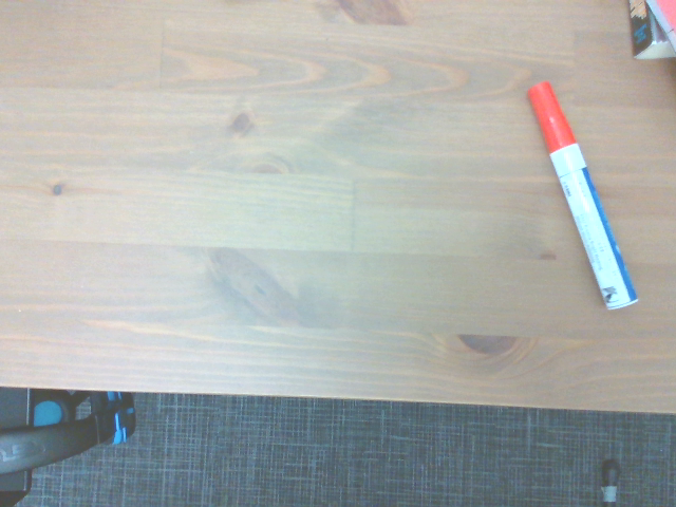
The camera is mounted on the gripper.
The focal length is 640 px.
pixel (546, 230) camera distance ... 0.382 m
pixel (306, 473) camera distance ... 1.062 m
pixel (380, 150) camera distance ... 0.386 m
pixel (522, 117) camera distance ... 0.385 m
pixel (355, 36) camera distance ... 0.391 m
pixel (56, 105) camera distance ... 0.393 m
